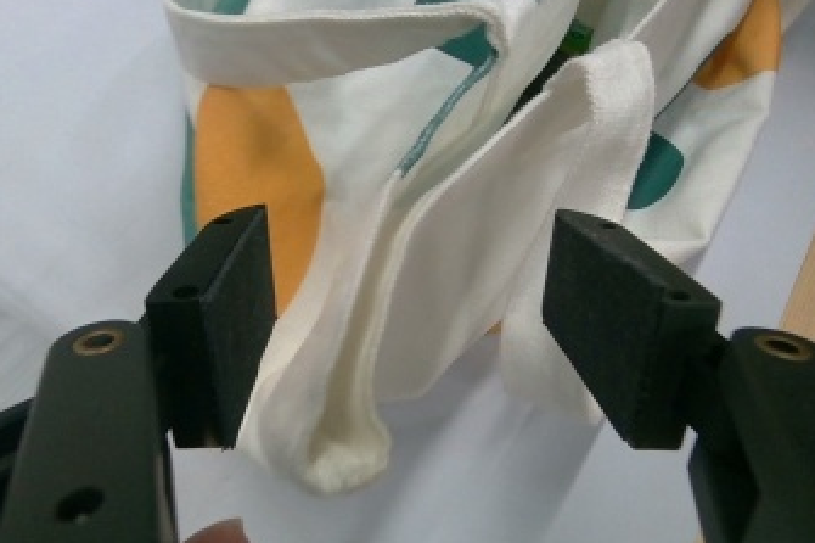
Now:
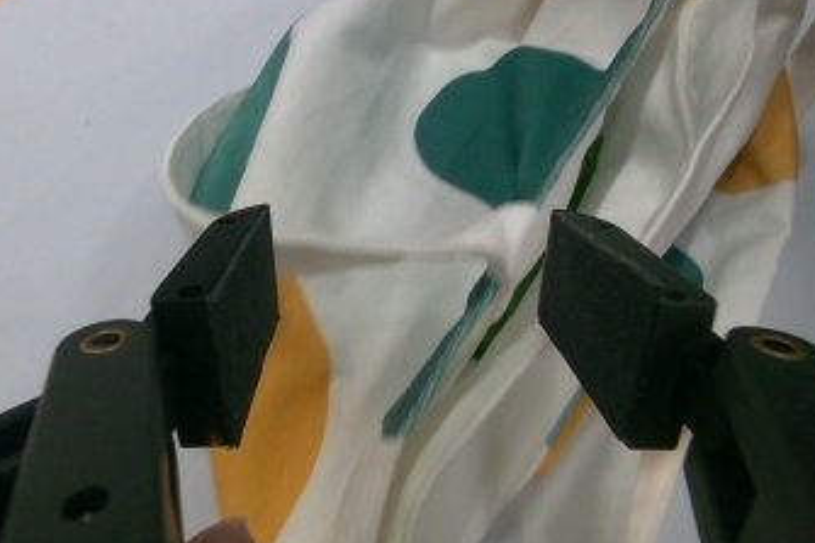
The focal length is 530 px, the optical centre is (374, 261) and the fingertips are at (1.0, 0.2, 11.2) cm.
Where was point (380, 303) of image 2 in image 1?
[376, 139]
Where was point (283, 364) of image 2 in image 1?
[278, 173]
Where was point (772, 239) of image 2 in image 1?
[750, 122]
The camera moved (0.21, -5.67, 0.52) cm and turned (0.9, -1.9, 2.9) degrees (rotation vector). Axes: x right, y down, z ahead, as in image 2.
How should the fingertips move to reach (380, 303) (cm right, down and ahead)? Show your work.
Same point in image 1: (376, 139)
Lens distortion: small
Without the rotation = (376, 139) rotated by (-0.9, 1.9, -2.9) degrees = (388, 147)
Disparity in y = 147 - 303 = -156 px
Pixels from centre = 147 - 261 = -114 px
Depth = (focal length * move down - pixels from centre * move ahead) / disparity = (530 * (-5.67) - (-114) * 0.52) / (-156) = (-3005.1 - (-59.28)) / (-156) = -2945.82 / (-156) = 18.9 cm
Right of the camera = (x - centre x) * depth / focal length = (380 - 374) * 18.9 / 530 = 0.2 cm
Down from the camera = (y - centre y) * depth / focal length = (303 - 261) * 18.9 / 530 = 1.5 cm
From the fingertips = (right, down, depth) - fingertips = (0.2, 1.5, 18.9) - (1.0, 0.2, 11.2) = (-0.8, 1.3, 7.7) cm
Between the fingers? no
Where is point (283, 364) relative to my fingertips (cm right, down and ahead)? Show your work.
Same point in image 1: (278, 173)
Lens distortion: small
Without the rotation = (278, 173) rotated by (-0.9, 1.9, -2.9) degrees = (292, 186)
Disparity in y = 186 - 364 = -178 px
Pixels from centre = 186 - 261 = -75 px
Depth = (focal length * move down - pixels from centre * move ahead) / disparity = (530 * (-5.67) - (-75) * 0.52) / (-178) = (-3005.1 - (-39)) / (-178) = -2966.1 / (-178) = 16.7 cm
Right of the camera = (x - centre x) * depth / focal length = (283 - 374) * 16.7 / 530 = -2.9 cm
Down from the camera = (y - centre y) * depth / focal length = (364 - 261) * 16.7 / 530 = 3.2 cm
From the fingertips = (right, down, depth) - fingertips = (-2.9, 3.2, 16.7) - (1.0, 0.2, 11.2) = (-3.9, 3.0, 5.5) cm
Between the fingers? no
